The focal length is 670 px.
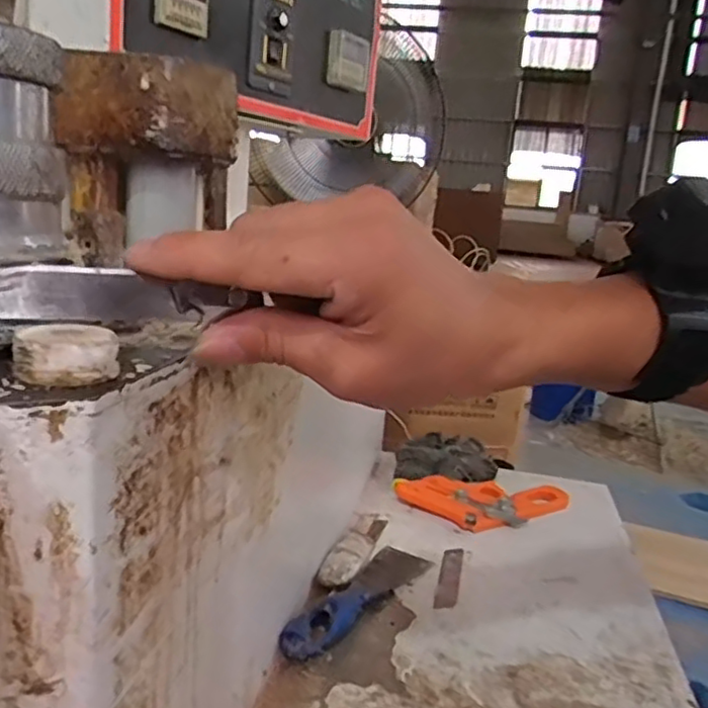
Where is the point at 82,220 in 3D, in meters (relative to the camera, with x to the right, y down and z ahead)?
(-0.117, -0.057, 0.289)

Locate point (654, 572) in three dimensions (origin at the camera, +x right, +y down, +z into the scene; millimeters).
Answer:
(589, 428, 1309)

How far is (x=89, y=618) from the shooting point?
20.8cm

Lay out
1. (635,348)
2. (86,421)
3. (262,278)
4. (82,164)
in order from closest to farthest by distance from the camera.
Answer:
(86,421), (262,278), (635,348), (82,164)

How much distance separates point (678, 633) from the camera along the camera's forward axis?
1.165 meters

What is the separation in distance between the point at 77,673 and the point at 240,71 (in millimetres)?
505

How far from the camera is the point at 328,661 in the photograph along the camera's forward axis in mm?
457

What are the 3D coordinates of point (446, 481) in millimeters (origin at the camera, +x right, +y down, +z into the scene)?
(98, 136, 712)

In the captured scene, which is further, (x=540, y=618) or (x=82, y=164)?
(x=540, y=618)

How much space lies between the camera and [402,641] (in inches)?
18.99

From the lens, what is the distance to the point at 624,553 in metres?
0.635

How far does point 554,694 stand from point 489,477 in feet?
1.095

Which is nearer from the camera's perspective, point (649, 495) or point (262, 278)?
point (262, 278)

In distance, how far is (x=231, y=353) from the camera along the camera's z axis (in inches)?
9.81

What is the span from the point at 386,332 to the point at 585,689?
34.9 centimetres

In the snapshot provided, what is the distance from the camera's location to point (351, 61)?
674mm

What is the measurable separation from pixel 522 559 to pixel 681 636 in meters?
0.748

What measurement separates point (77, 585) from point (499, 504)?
53.8cm

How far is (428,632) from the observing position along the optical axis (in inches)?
19.50

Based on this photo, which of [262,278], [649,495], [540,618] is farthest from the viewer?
[649,495]

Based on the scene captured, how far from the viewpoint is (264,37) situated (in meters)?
0.592

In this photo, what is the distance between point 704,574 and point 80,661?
1.393 metres

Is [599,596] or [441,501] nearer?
[599,596]
